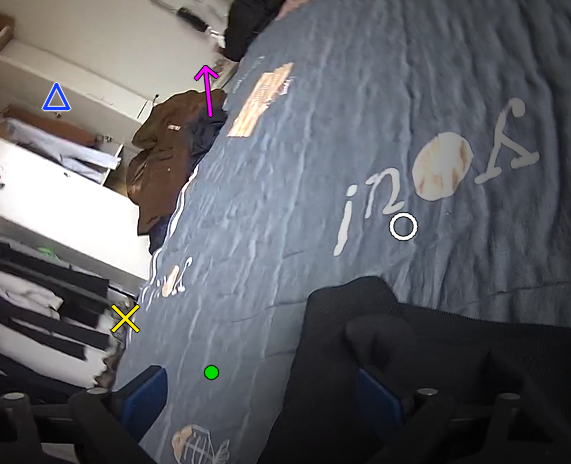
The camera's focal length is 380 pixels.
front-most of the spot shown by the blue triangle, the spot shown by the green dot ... The spot shown by the green dot.
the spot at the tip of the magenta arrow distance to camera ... 2.0m.
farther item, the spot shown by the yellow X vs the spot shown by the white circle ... The spot shown by the yellow X.
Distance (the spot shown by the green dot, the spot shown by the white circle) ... 0.3m.
